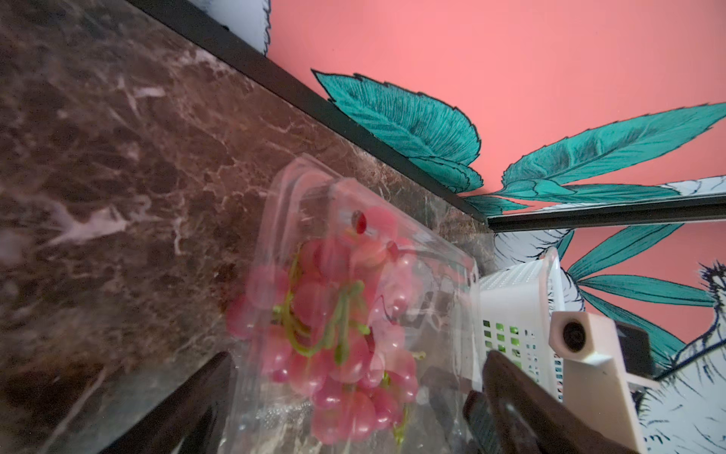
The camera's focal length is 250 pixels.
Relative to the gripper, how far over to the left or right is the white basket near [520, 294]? right 17 centimetres
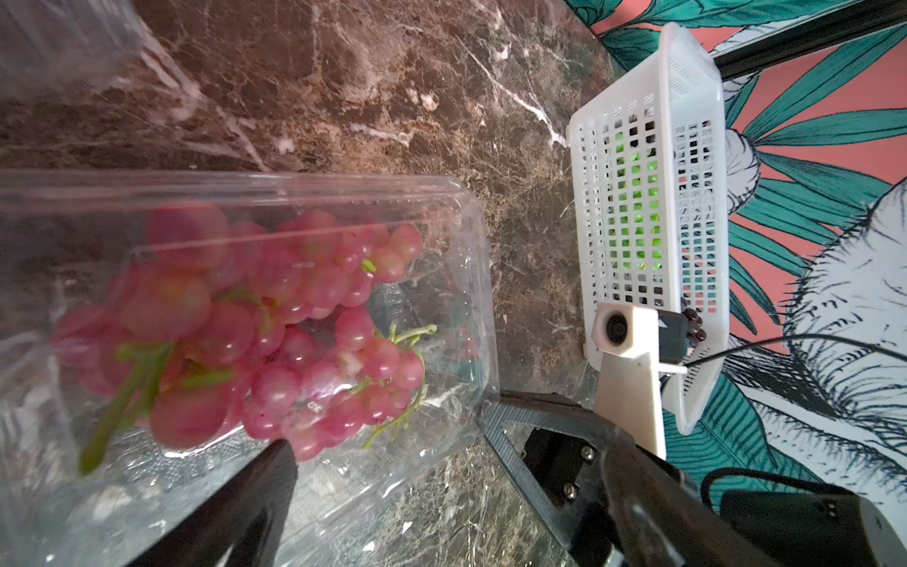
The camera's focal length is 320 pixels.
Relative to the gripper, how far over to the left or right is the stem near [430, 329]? left 1 centimetre
